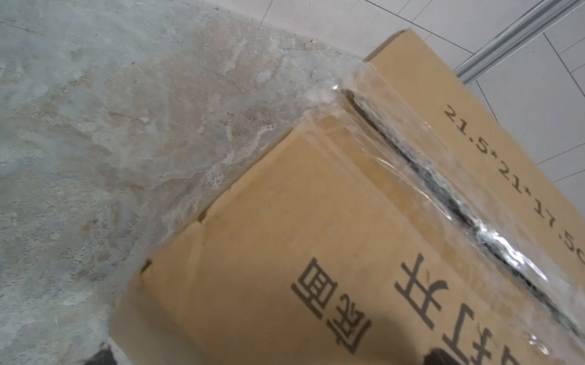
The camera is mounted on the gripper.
What depth would a depth sensor at the camera report for the surface at column 542, row 67?
Options: 0.121 m | 0.356 m | 0.611 m | 0.208 m
0.611 m
What depth would a depth sensor at the camera report for the surface at column 177, row 137?
Options: 0.188 m | 0.299 m
0.299 m
What depth would a depth sensor at the camera report for the surface at column 551, row 93?
Options: 0.600 m | 0.319 m
0.600 m
What depth would a depth sensor at the camera report for the surface at column 0, row 74?
Options: 0.113 m | 0.055 m | 0.481 m | 0.233 m
0.233 m
What depth would a depth sensor at the camera report for the surface at column 323, row 222?
Options: 0.362 m | 0.192 m | 0.680 m | 0.102 m
0.102 m
